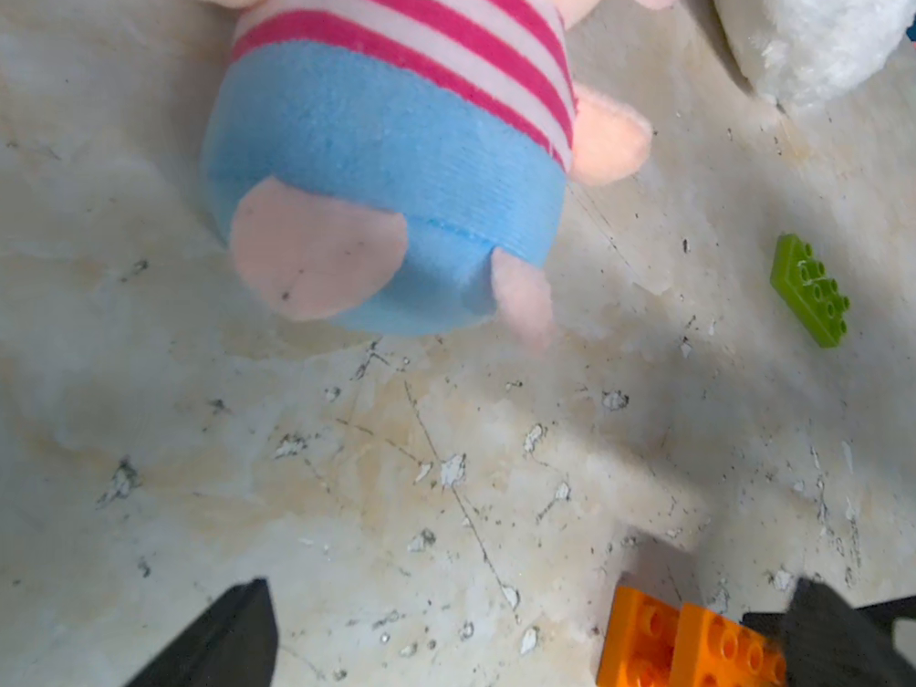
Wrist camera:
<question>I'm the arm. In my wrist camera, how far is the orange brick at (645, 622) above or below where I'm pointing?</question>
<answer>11.4 cm down</answer>
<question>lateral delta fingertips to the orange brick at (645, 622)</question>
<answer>3.8 cm right</answer>
